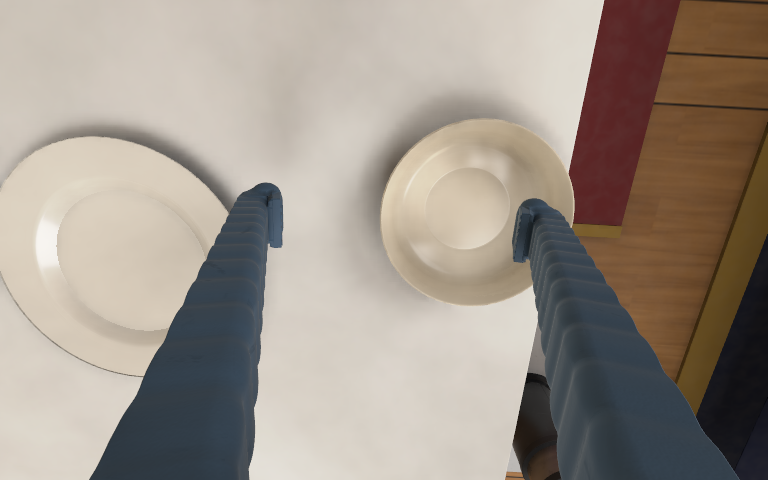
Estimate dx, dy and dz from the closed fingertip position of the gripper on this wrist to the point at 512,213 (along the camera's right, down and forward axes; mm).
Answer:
(122, -9, 71)

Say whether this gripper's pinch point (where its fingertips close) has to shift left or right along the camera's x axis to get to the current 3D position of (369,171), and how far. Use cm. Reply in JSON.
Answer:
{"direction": "left", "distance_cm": 2.7}

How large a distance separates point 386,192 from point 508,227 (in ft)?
0.466

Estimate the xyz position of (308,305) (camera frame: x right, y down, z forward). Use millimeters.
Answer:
(-89, 77, 420)

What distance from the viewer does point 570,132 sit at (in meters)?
0.355

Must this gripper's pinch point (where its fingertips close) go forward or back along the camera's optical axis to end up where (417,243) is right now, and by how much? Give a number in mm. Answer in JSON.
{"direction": "forward", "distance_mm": 77}

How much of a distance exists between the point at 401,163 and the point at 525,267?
0.168m

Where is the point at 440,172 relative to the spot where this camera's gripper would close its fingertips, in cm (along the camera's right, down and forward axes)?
(4.5, -5.0, 5.9)

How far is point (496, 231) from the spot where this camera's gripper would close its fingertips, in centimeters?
13.4

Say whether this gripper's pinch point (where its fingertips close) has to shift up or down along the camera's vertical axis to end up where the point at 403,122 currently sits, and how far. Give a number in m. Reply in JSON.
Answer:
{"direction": "up", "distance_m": 0.099}

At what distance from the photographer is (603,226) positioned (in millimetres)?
1114

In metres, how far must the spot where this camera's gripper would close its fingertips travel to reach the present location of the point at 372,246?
0.101

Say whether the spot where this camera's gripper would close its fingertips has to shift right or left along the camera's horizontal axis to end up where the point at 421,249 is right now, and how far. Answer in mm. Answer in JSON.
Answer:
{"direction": "right", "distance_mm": 28}

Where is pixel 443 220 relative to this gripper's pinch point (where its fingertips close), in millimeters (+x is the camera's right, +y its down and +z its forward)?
(51, -2, 76)

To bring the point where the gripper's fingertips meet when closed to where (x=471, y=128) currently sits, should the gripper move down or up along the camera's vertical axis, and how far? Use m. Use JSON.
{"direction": "up", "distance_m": 0.082}

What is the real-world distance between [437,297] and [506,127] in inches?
6.76

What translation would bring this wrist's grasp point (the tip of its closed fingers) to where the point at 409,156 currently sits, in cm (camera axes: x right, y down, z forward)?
(1.1, -5.7, 1.9)

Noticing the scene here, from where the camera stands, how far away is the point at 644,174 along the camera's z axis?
1.077 meters

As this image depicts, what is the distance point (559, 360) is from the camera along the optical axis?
11.1 centimetres

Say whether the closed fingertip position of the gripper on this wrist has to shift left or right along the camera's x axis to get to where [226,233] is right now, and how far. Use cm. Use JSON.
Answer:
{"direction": "left", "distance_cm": 9.1}
